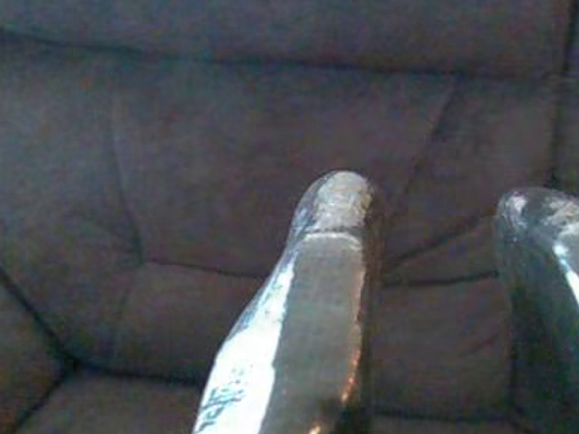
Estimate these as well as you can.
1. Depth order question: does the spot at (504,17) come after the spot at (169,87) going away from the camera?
no
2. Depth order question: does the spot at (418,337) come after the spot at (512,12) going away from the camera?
yes
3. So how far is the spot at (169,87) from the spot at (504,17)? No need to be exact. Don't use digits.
twenty-nine centimetres
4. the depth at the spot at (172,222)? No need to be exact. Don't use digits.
fifty-five centimetres
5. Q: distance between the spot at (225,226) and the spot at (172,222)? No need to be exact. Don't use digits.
five centimetres
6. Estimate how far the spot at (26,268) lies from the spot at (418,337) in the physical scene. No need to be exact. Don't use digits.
thirty-seven centimetres
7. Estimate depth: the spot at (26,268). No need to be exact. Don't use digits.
sixty centimetres
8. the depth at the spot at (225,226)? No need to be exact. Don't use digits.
fifty-three centimetres
